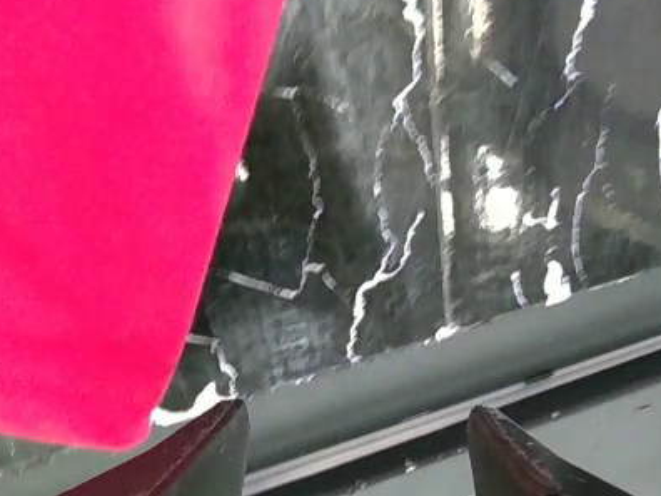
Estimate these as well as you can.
### What's the along-axis gap between the gripper tips and the pink cloth at [40, 97]? Roughly is fine. Tell me briefly.
0.03 m along the approach axis.

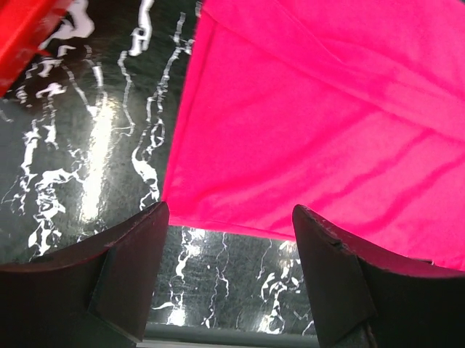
### What's the along-axis gap between the gripper tips and the pink cloth at [323, 105]? Roughly is fine. Tell me briefly.
0.16 m along the approach axis.

